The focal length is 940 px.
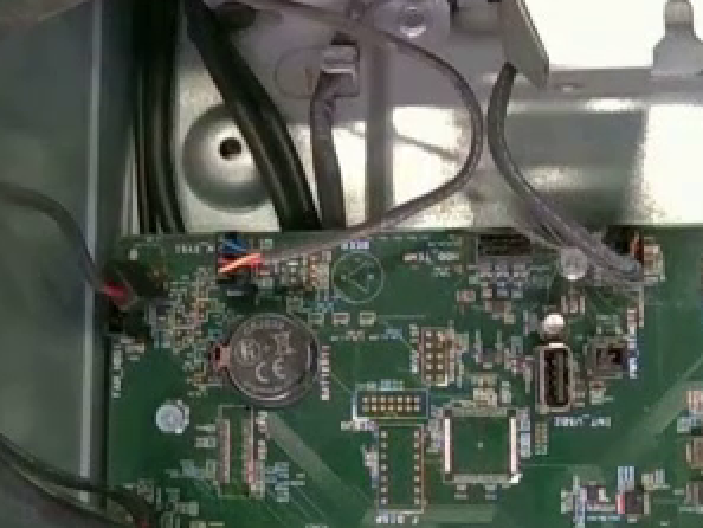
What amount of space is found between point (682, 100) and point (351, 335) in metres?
0.102

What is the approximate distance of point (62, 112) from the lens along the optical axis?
0.212 meters

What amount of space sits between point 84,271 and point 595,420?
0.118 meters

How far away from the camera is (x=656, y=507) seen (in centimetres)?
20.7

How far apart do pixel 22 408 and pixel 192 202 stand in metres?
0.078

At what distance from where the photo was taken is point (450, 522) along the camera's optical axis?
212 millimetres

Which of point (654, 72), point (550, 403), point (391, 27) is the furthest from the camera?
point (391, 27)

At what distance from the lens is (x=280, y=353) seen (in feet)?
0.710

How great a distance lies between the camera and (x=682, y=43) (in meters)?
0.141

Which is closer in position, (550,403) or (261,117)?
(550,403)

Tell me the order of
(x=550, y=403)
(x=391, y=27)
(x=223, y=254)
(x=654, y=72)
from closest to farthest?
1. (x=654, y=72)
2. (x=550, y=403)
3. (x=223, y=254)
4. (x=391, y=27)

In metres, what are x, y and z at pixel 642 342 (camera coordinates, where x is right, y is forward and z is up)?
(0.067, 0.213, -0.018)

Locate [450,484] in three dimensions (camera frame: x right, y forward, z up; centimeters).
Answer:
(2.3, 21.3, -5.1)

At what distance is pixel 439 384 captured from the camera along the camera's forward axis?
0.217m

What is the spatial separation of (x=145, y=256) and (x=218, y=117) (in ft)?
0.146

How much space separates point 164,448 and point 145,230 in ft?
0.190

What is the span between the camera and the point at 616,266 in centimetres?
21.1

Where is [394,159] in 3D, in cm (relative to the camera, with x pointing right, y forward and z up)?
(1.1, 24.2, 2.7)

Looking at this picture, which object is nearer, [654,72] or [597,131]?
[654,72]

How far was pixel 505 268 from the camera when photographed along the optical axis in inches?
8.62

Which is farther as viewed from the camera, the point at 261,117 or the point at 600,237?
the point at 261,117

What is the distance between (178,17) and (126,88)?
0.083ft

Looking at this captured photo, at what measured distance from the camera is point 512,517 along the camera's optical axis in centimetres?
21.0
